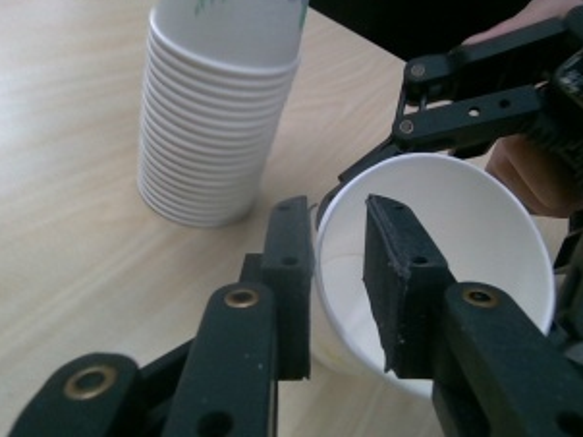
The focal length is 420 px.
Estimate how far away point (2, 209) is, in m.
0.211
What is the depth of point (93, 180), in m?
0.243
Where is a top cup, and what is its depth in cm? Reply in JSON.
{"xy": [230, 16], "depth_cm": 16.5}
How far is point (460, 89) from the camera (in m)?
0.171
